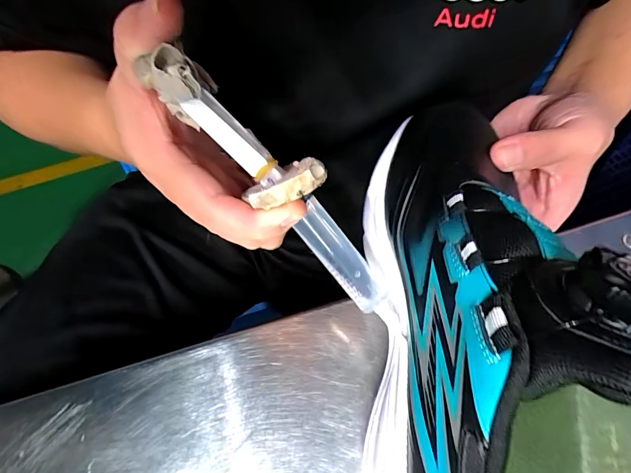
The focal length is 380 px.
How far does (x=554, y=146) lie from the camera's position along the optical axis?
0.219 meters

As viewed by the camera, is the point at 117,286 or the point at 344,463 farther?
the point at 117,286

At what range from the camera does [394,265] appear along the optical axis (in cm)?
21.7

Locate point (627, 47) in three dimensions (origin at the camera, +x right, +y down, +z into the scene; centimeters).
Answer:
(21.6, -13.1, 26.0)

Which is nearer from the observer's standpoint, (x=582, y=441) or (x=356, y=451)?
(x=582, y=441)

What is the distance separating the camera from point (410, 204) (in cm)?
19.9

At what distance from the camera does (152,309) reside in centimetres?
34.9

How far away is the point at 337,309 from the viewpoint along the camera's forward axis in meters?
0.263

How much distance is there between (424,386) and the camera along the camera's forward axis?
6.28 inches

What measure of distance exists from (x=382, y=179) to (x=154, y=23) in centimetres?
14.3

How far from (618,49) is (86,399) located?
43.0cm

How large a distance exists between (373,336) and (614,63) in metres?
0.252

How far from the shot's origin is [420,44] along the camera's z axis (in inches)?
8.74

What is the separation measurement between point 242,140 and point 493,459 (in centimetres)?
15.3

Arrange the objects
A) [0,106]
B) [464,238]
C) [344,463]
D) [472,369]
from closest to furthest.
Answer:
[472,369] < [464,238] < [344,463] < [0,106]

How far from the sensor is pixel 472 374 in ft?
0.441

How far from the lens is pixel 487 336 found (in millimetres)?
131

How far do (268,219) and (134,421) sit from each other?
0.570ft

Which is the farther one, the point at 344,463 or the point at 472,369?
the point at 344,463

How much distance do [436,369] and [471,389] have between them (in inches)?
0.86

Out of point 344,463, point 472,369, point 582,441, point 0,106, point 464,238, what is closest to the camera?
point 582,441

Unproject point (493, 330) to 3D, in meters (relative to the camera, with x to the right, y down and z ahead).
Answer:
(0.062, 0.032, 0.130)

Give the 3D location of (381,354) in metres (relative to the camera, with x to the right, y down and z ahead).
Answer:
(0.043, 0.077, 0.244)
